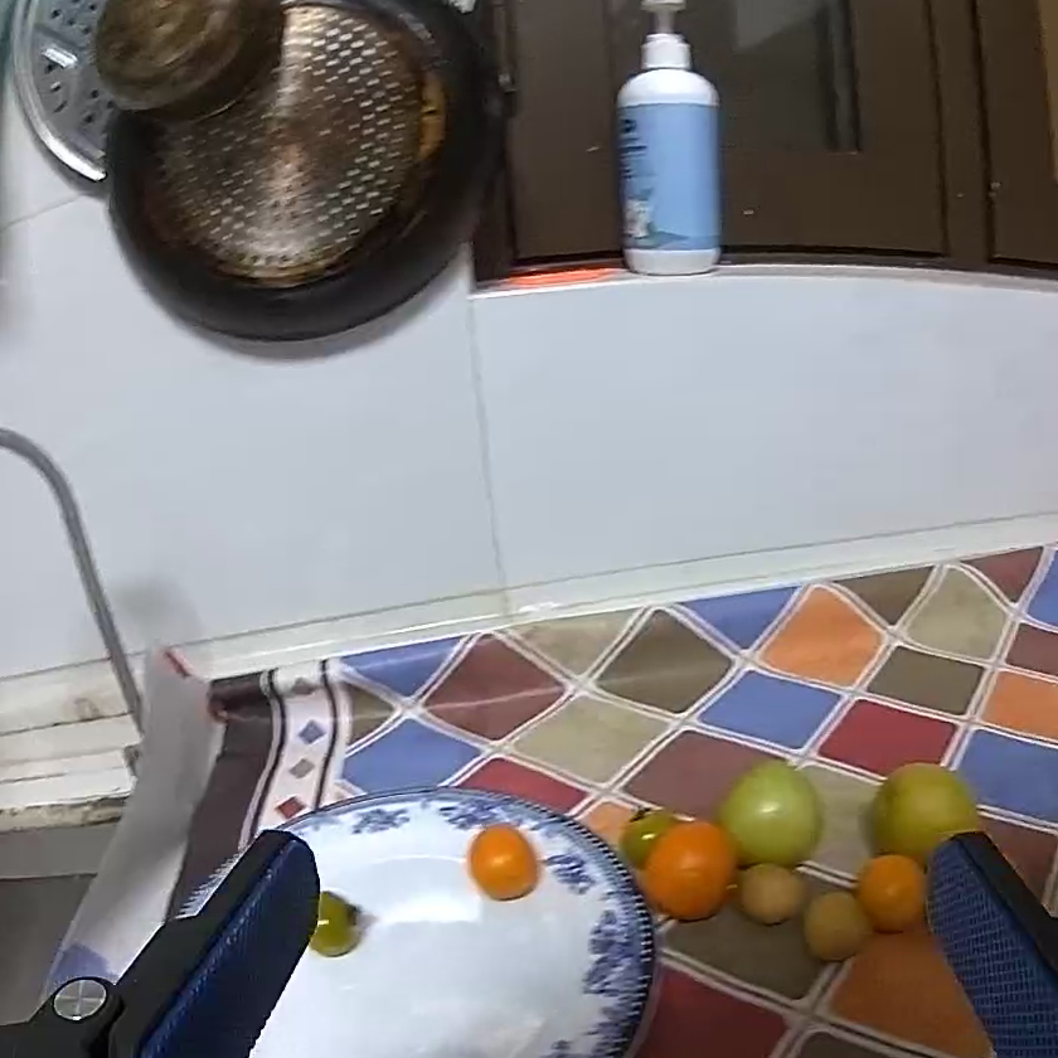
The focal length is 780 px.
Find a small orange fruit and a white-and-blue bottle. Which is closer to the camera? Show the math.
Small orange fruit: at (501, 854), depth ≈ 32.6 cm
White-and-blue bottle: at (669, 137), depth ≈ 40.1 cm
Comparison: 32.6 < 40.1
Answer: small orange fruit
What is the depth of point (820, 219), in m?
0.50
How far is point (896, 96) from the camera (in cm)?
47.0
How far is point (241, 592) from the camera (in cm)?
45.6
